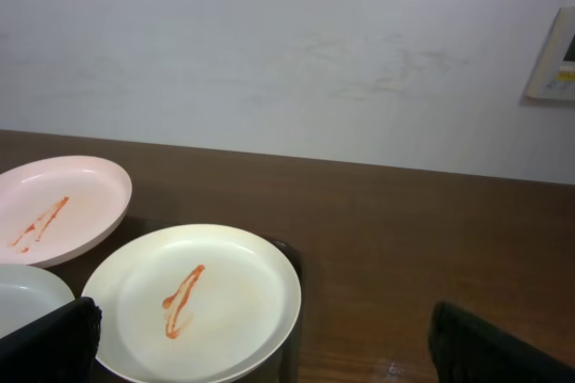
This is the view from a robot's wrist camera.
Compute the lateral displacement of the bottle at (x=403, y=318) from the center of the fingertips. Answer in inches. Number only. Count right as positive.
no bottle in view
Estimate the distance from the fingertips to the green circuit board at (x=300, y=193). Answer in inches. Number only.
not visible
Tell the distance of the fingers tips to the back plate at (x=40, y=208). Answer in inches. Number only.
16
